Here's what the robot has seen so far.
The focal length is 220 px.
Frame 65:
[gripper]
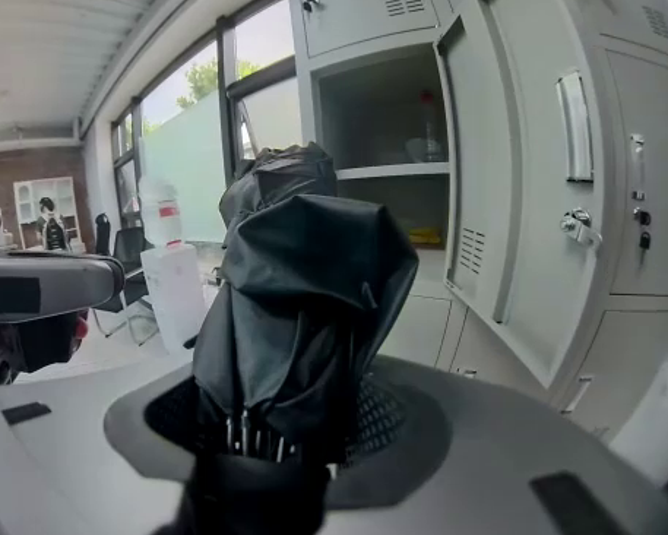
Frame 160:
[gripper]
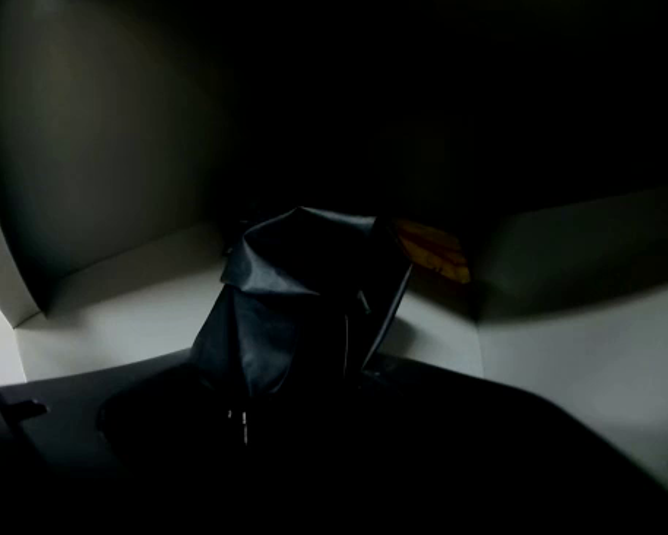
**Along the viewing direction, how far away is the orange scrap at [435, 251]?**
0.27 meters

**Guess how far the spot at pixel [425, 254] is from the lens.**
0.27 meters

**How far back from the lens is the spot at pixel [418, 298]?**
0.22 meters

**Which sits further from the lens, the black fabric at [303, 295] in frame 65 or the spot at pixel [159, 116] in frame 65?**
The spot at pixel [159, 116] in frame 65

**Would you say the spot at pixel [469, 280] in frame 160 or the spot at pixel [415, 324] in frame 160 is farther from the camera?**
The spot at pixel [469, 280] in frame 160

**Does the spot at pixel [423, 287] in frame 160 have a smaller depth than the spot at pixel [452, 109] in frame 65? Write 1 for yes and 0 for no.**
1

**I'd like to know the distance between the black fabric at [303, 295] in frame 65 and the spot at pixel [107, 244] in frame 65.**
3.37 meters

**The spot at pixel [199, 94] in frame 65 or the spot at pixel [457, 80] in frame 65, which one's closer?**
The spot at pixel [457, 80] in frame 65

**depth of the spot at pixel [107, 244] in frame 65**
1.89 meters

